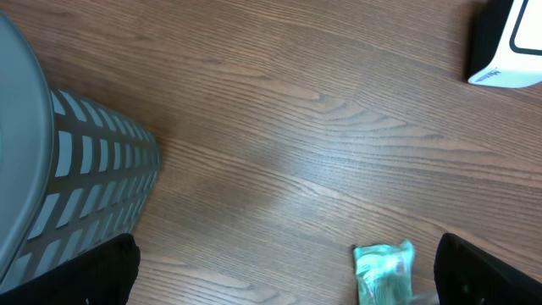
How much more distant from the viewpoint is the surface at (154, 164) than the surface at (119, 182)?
9.8cm
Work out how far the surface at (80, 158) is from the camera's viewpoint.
17.3cm
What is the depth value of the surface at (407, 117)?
39.0cm
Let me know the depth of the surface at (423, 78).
39.2cm
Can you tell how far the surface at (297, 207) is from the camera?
38.5cm
